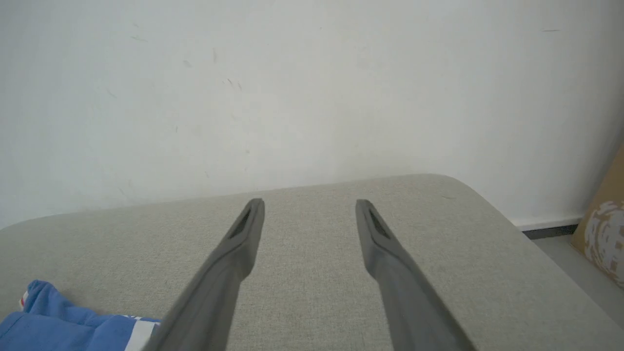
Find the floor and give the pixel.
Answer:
(580,263)

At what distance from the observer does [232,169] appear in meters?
0.636

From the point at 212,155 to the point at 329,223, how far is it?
397 mm

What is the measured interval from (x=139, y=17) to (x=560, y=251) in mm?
1281

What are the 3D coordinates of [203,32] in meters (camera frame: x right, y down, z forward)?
(-0.215, -0.285, 0.472)

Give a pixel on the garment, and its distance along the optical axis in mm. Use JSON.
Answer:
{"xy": [63, 324], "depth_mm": 254}

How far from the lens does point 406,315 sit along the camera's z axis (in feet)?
0.206

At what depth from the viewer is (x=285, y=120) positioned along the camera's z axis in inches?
22.32

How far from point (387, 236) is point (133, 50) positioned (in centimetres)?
63.1

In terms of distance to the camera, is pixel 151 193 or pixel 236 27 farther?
pixel 151 193

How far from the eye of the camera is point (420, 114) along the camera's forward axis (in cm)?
56.0

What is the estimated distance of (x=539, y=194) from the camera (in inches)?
26.52

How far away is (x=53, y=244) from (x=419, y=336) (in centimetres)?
59.3

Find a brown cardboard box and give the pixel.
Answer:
(604,224)

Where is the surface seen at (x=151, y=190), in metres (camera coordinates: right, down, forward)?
(-0.451, 0.043, 0.674)

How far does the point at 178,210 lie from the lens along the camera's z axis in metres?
0.455

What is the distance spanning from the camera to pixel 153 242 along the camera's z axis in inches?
14.72

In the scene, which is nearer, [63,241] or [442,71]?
[63,241]

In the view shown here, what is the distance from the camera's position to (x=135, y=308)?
0.268 m

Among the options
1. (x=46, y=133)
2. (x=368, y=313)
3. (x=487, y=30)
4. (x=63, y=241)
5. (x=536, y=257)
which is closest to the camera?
(x=368, y=313)
